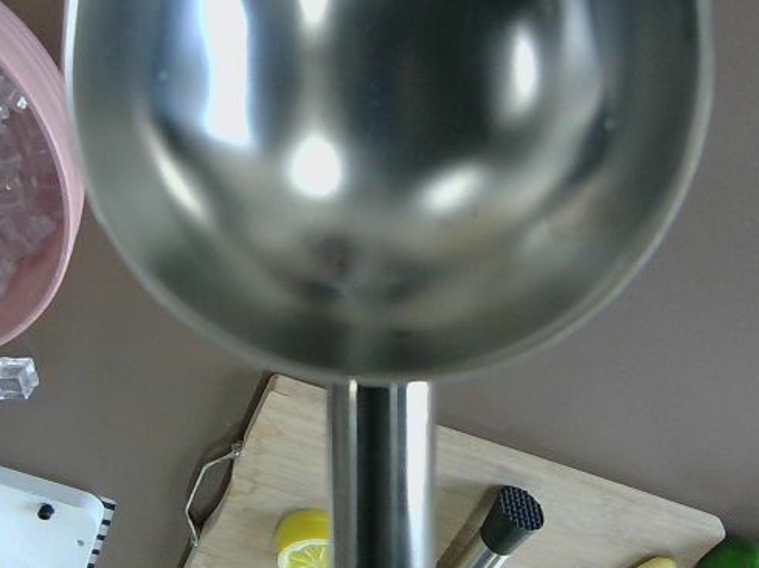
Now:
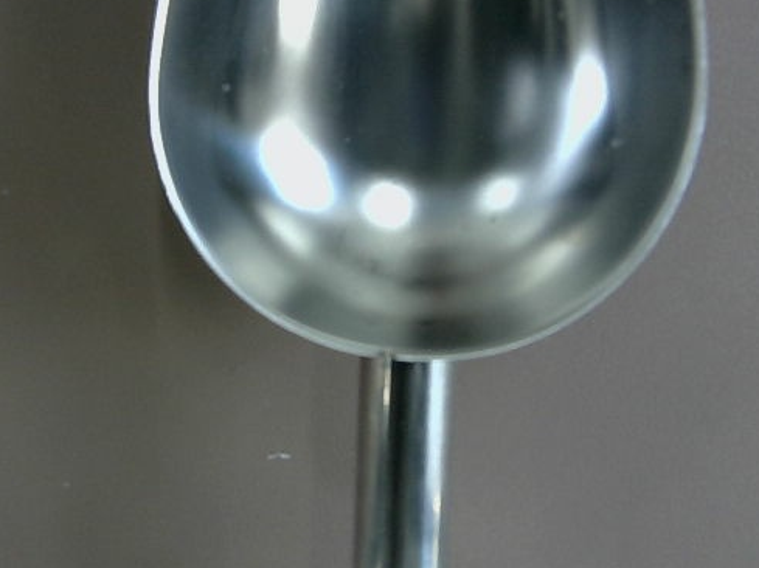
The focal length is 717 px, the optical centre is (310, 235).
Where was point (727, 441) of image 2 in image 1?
[706, 370]
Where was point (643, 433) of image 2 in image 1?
[676, 359]
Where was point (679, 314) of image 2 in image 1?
[715, 321]
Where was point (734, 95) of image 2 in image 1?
out of view
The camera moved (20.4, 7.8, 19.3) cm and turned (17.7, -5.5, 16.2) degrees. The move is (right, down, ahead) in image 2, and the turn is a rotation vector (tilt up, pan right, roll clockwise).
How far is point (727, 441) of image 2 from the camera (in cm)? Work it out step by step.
Same point in image 1: (706, 370)
Lens distortion: small
With the camera's turn undone = (706, 370) rotated by (-17.7, 5.5, -16.2) degrees = (903, 483)
Shift in x = 903 - 727 = 176 px
Pixels from centre = 903 - 310 = 593 px
Depth = (focal length * move right - pixels from centre * move ahead) / shift = (717 * 20.4 - 593 * 19.3) / 176 = (14626.8 - 11444.9) / 176 = 3181.9 / 176 = 18.1 cm
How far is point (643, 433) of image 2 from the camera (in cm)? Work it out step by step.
Same point in image 1: (676, 359)
Lens distortion: small
With the camera's turn undone = (676, 359) rotated by (-17.7, 5.5, -16.2) degrees = (862, 480)
Shift in x = 862 - 643 = 219 px
Pixels from centre = 862 - 310 = 552 px
Depth = (focal length * move right - pixels from centre * move ahead) / shift = (717 * 20.4 - 552 * 19.3) / 219 = (14626.8 - 10653.6) / 219 = 3973.2 / 219 = 18.1 cm
